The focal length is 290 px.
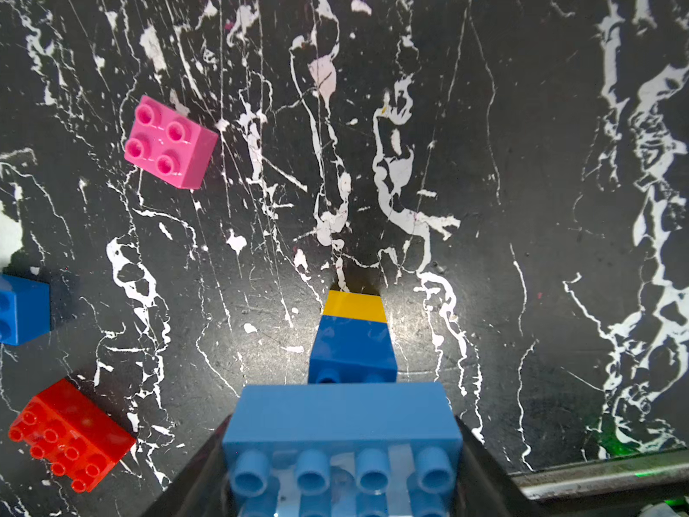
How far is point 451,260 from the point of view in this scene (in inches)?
6.73

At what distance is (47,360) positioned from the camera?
197 millimetres

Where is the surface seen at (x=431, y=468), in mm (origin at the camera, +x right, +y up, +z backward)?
(21, -46, -68)

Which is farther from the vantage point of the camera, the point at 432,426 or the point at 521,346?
the point at 521,346

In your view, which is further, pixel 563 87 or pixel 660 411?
pixel 660 411

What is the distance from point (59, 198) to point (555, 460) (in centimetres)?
35.5

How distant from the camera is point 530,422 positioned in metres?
0.188

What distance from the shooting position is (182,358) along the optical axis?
0.628 ft

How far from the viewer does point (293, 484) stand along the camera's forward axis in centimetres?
7.2

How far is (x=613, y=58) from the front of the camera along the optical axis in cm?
14.8

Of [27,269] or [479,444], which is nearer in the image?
[479,444]

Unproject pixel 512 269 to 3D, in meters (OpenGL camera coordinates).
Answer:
(0.100, -0.006, -0.170)

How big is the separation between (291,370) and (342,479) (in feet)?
0.405

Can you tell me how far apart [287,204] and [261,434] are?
0.398ft

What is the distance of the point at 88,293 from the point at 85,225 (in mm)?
41

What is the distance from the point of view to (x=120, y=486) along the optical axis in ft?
0.702

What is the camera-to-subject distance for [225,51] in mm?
157

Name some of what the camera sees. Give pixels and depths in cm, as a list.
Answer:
- blue block [356,339]: 12.5 cm
